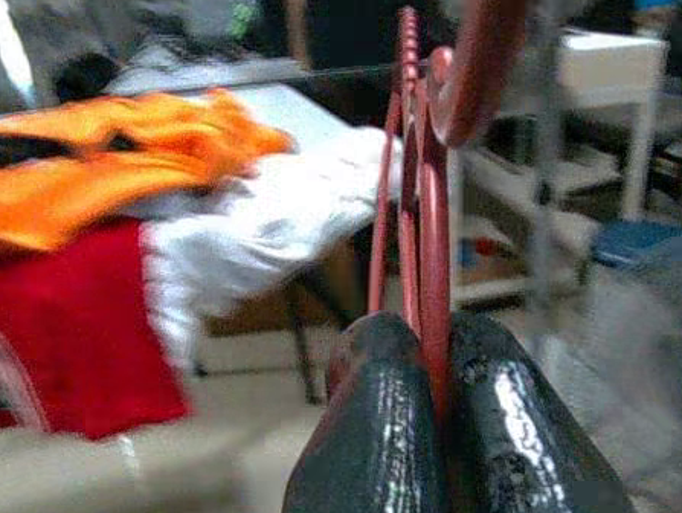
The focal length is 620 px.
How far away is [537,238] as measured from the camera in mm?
1189

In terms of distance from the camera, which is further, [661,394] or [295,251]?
[661,394]

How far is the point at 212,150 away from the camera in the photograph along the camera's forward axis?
544 millimetres

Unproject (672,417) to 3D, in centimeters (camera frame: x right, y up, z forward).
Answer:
(47.8, -23.2, 85.6)

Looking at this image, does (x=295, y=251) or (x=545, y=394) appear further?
(x=295, y=251)

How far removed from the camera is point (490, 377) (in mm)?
70

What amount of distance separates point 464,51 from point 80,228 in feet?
1.54

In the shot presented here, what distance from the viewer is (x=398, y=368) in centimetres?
7.0

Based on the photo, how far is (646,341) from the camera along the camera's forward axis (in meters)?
0.88

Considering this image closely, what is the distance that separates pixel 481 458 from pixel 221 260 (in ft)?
1.49

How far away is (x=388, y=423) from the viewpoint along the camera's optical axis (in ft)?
0.21

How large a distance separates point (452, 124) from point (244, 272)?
1.501 ft

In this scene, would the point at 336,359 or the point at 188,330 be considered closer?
the point at 336,359

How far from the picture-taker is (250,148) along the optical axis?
0.63 meters

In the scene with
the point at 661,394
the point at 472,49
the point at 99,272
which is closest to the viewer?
the point at 472,49

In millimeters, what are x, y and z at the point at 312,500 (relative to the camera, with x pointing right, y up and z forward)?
(-3, -24, 61)

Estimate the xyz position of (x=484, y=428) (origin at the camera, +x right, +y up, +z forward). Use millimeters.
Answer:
(16, -19, 66)

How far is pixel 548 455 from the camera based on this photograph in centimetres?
6.1

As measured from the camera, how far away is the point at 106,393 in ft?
1.62

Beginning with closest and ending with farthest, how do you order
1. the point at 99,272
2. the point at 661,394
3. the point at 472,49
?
the point at 472,49
the point at 99,272
the point at 661,394

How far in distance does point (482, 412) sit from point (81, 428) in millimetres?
495

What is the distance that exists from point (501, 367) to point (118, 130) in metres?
0.52

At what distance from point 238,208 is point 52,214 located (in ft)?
0.46
